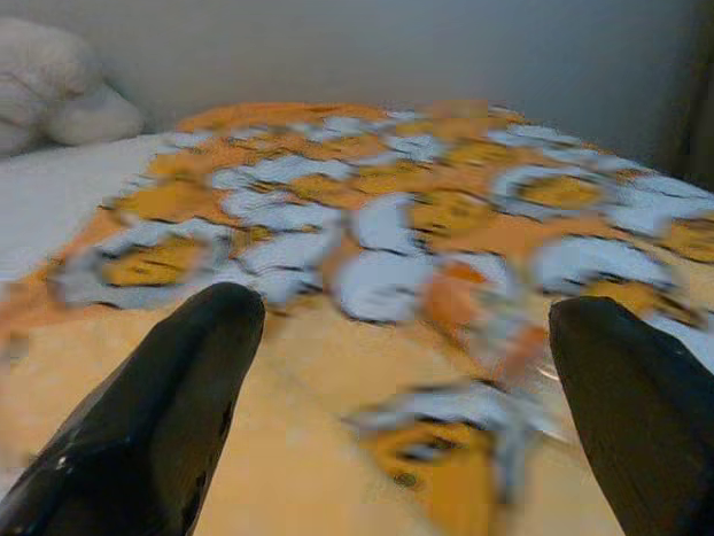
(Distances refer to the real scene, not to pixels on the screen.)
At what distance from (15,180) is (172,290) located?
634 millimetres

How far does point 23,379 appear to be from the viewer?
1.094 feet

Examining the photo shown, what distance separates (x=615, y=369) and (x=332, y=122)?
1.039 meters

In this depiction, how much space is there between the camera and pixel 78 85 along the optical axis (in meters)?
1.036

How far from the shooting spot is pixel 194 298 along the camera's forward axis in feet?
0.297

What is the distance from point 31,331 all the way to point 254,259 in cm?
21.2

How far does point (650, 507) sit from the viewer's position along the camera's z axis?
6.8cm

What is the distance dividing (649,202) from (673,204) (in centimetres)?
2.6

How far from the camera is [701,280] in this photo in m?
0.414

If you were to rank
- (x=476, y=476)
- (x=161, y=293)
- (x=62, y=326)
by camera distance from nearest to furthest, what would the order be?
1. (x=476, y=476)
2. (x=62, y=326)
3. (x=161, y=293)

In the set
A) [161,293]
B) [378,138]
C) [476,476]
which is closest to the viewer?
[476,476]

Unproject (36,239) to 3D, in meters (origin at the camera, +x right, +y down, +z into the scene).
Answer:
(-0.436, -0.039, 0.639)

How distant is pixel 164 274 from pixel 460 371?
0.332 m

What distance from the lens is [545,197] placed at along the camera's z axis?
60.6 cm

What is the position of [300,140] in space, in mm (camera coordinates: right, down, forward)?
(-114, -255, 941)

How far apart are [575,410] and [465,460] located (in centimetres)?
19.9

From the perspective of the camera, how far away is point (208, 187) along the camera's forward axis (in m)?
0.739

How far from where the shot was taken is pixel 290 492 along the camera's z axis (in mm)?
218

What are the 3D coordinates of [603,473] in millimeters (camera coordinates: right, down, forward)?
(43, 36, 81)

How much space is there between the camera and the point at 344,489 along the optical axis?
0.217m

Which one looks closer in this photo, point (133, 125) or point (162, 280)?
point (162, 280)

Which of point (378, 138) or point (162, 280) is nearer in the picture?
point (162, 280)

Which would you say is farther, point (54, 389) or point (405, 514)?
point (54, 389)
